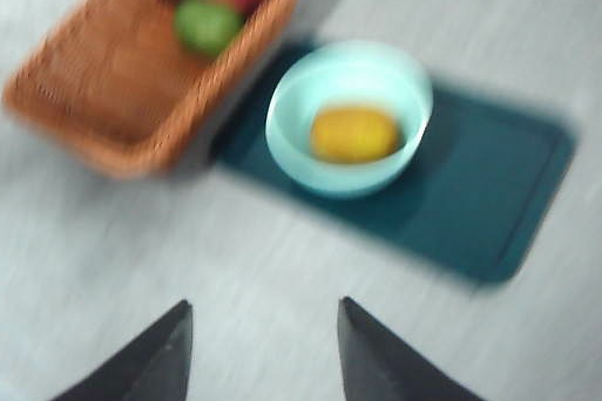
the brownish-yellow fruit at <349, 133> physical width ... 0.05 m
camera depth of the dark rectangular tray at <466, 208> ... 0.40 m
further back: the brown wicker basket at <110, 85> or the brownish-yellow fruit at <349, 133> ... the brown wicker basket
